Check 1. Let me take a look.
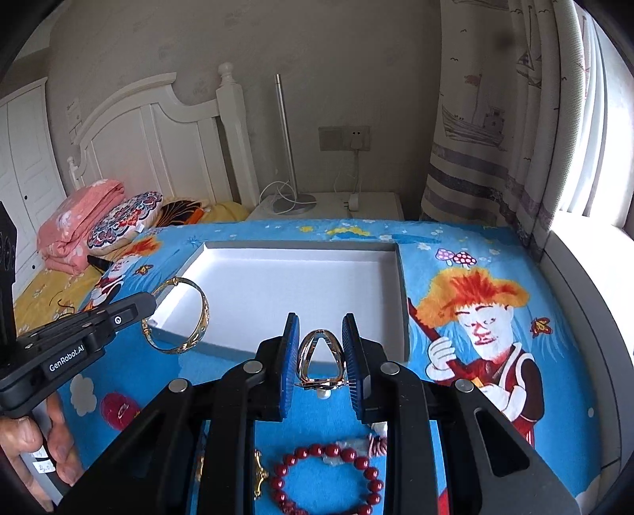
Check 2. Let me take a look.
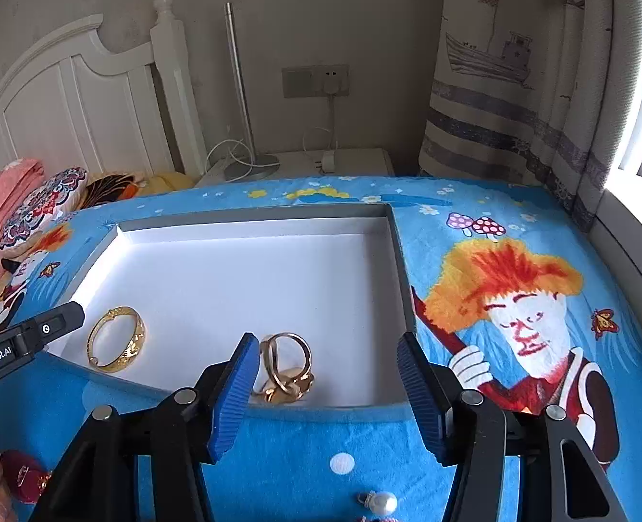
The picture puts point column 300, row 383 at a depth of 15.9 centimetres.
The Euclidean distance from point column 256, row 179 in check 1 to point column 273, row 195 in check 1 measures 9.5 centimetres.
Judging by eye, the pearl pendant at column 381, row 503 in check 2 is 10.1 centimetres from the camera.
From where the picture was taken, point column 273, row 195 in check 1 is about 92.8 centimetres away.
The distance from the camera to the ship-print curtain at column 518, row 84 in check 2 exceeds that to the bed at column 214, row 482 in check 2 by 22.9 centimetres.
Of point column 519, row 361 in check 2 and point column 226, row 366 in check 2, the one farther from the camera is point column 519, row 361 in check 2.
